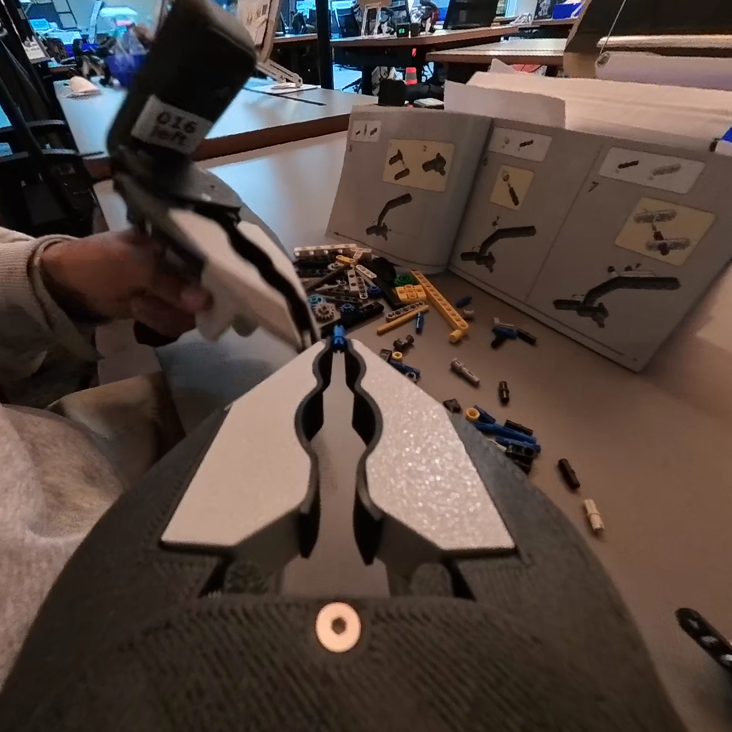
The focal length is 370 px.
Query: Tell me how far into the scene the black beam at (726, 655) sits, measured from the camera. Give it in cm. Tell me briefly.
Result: Close to 14.0 cm.
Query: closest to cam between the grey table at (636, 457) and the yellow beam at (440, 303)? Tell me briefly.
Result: Looks like the grey table.
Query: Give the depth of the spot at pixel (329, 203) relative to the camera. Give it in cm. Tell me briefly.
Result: 52.9 cm.
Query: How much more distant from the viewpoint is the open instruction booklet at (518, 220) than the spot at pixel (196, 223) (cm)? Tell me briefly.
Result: Roughly 11.0 cm.
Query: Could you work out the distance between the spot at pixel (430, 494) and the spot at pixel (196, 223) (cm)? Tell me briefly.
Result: Straight line: 19.6 cm.
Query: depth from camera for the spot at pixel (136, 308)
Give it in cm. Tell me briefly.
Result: The camera is 24.2 cm from the spot at pixel (136, 308).
